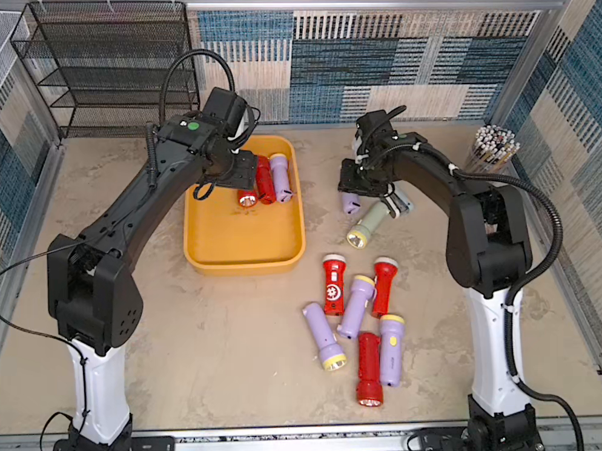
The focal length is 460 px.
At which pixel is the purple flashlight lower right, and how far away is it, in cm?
(392, 327), 84.4 cm
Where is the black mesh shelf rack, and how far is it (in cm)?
(105, 67), 111.4 cm
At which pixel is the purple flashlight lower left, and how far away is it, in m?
(318, 325), 0.865 m
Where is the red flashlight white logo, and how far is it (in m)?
(334, 266), 0.934 m
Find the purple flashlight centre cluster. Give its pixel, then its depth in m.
(361, 291), 0.898 m
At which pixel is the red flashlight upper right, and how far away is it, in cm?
(384, 270), 92.6 cm
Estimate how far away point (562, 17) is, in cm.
98.2
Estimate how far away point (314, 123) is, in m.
1.25
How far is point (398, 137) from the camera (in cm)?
80.7
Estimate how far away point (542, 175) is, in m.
1.07
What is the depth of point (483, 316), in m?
0.63
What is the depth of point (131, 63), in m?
1.11
